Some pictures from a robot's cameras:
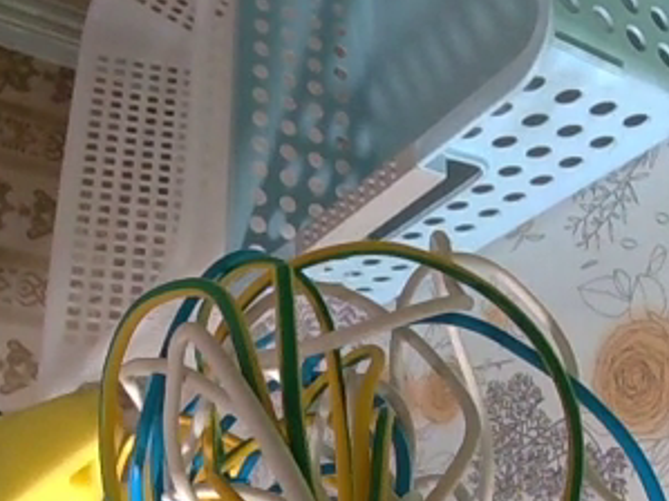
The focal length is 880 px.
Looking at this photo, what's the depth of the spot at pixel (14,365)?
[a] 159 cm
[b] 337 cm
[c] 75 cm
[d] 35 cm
c
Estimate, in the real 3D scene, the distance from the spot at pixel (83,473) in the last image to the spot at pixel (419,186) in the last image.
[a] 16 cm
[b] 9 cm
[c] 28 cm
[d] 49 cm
a
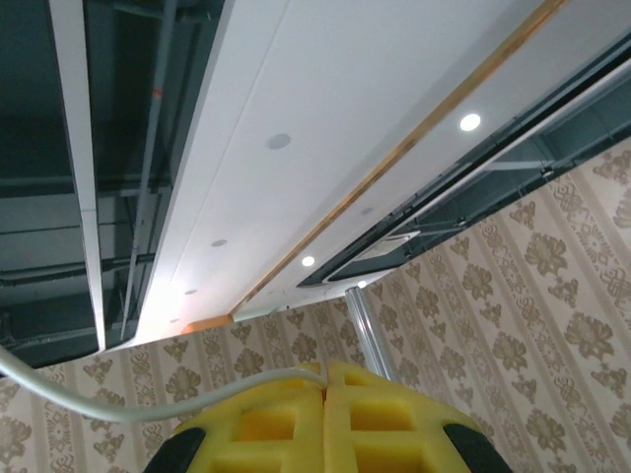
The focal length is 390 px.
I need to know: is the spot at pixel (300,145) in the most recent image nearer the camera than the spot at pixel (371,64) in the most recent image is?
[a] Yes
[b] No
b
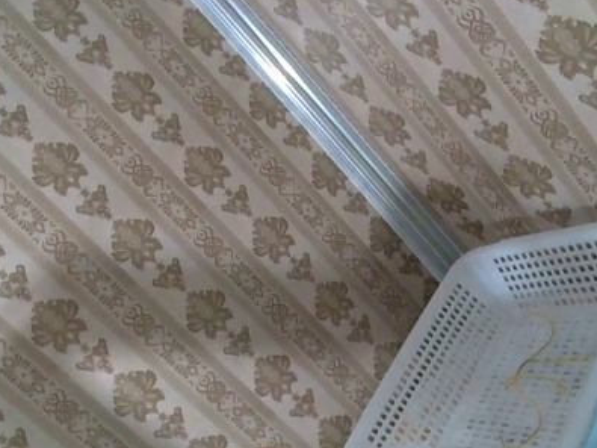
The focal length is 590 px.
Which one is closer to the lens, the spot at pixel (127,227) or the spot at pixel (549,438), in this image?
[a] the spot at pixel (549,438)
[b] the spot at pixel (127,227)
a
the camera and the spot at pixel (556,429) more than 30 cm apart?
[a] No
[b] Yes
b
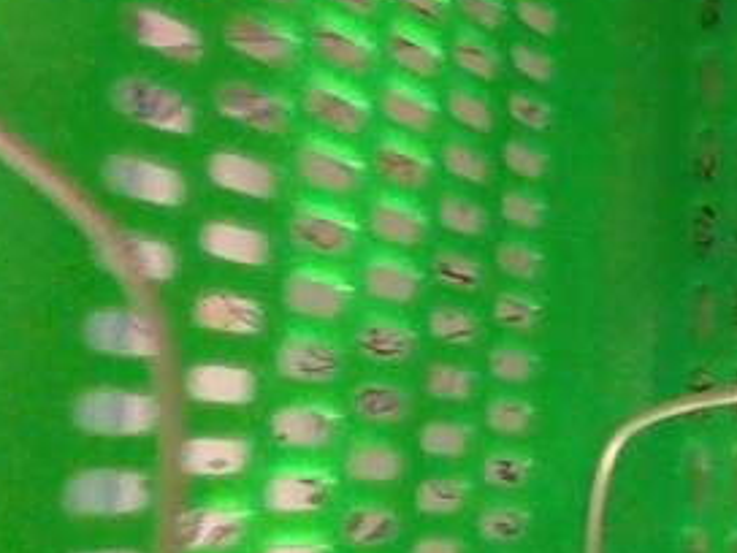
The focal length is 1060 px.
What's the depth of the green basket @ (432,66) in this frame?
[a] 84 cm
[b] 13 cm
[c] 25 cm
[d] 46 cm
b
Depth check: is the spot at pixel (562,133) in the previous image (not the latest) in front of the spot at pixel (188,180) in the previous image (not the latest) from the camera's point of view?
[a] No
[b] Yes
b
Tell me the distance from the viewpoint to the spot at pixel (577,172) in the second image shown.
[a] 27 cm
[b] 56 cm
b
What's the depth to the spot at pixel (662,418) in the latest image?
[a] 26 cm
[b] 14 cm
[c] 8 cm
b
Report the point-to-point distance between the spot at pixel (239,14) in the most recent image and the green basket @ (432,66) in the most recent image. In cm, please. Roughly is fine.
3 cm.
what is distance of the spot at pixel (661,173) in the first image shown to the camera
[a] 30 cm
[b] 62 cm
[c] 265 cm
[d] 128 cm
a
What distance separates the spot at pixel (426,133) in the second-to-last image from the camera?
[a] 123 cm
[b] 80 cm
b
